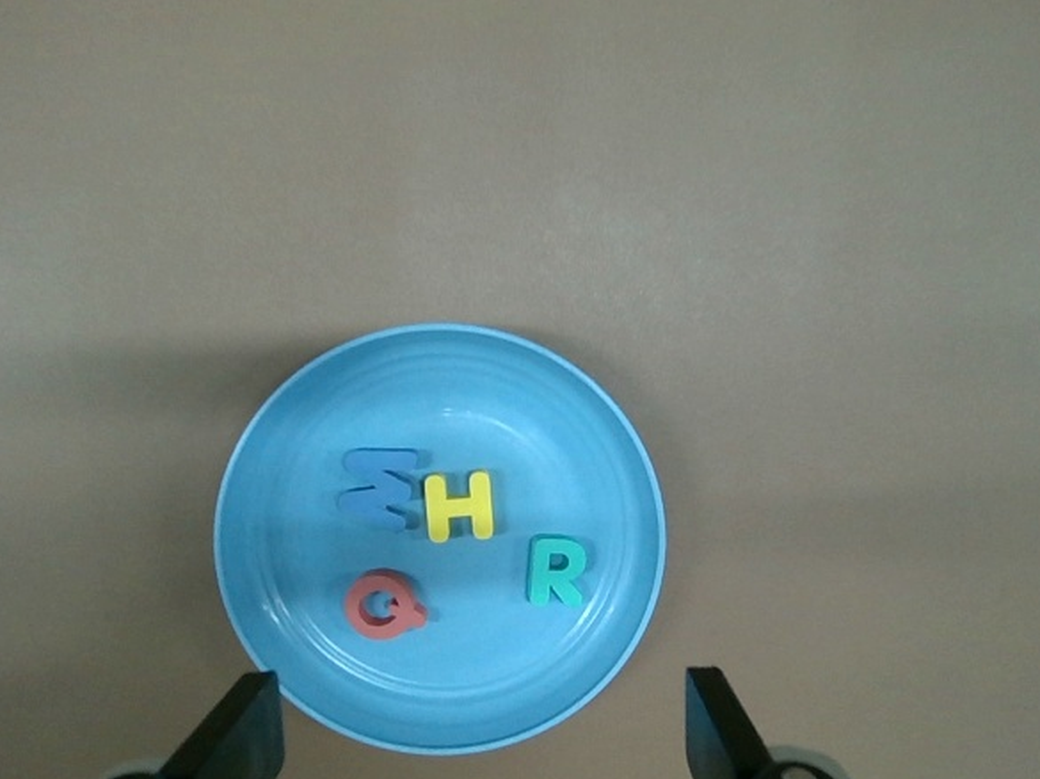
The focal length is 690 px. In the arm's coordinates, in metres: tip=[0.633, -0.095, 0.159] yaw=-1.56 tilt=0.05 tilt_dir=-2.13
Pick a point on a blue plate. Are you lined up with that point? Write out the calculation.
Blue plate: pixel (516, 637)
Where the gripper would land: (488, 512)
Gap right in the image: about 0.011 m
Gap up in the image: about -0.064 m
Image right, in the arm's axes = (cos(yaw), sin(yaw)) = (cos(-1.56), sin(-1.56)) = (0.011, -1.000)
Image up, in the arm's axes = (-sin(yaw), cos(yaw)) = (1.000, 0.011)
Move = gap right * image right + gap up * image up = 0.011 * (0.011, -1.000) + (-0.064) * (1.000, 0.011) = (-0.064, -0.012) m
New position = tip + move = (0.633, -0.095) + (-0.064, -0.012) = (0.569, -0.107) m
Distance to move = sqrt((-0.064)^2 + (-0.012)^2) = 0.065 m
Lined up (within 0.02 m)? 0.065 >= 0.02, so no
